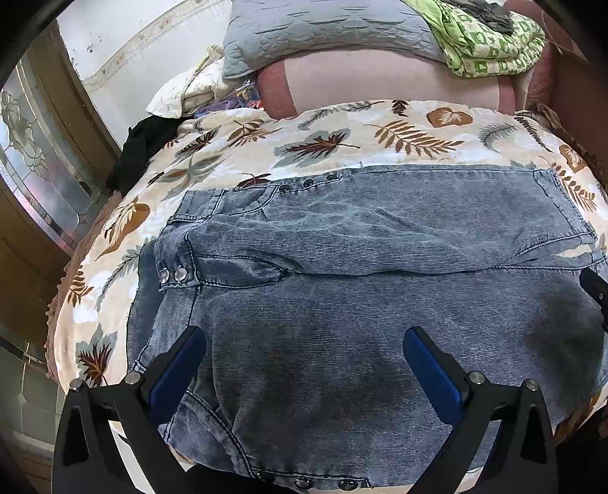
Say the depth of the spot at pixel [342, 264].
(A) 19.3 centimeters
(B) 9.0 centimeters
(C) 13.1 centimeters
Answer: (A) 19.3 centimeters
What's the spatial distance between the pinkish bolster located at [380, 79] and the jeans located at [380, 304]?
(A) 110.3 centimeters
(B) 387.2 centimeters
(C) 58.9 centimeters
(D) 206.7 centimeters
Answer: (C) 58.9 centimeters
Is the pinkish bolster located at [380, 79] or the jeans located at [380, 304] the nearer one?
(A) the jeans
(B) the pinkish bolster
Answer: (A) the jeans
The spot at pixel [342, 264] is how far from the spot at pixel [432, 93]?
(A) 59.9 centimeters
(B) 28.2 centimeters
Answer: (A) 59.9 centimeters
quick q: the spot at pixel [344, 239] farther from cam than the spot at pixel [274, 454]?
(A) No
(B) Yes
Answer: (B) Yes
